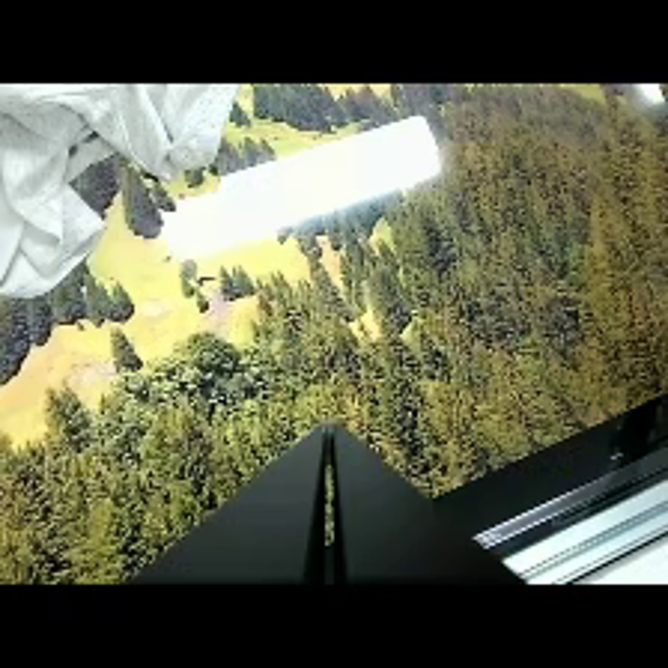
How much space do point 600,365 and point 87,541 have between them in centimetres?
42.9

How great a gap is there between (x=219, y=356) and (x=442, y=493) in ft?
0.670

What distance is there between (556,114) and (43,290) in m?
0.459

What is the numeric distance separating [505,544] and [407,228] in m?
0.267

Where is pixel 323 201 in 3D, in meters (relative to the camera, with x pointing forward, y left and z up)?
(0.589, -0.010, 0.118)

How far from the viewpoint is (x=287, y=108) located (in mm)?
602

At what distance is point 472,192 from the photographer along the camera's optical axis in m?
0.608

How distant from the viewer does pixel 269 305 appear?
0.568 meters

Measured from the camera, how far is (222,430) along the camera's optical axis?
54.4 cm

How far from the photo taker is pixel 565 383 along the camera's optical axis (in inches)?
23.20

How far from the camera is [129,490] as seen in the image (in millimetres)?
528

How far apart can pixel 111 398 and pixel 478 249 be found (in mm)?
320

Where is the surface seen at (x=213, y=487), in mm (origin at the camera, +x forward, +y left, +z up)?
(535, 73, -107)

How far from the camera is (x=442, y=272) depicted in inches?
23.28

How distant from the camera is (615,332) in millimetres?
604

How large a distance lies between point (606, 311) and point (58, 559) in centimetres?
47.7

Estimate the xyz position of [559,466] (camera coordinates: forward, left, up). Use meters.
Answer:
(0.581, -0.201, -0.099)

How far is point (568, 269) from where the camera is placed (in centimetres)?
60.7
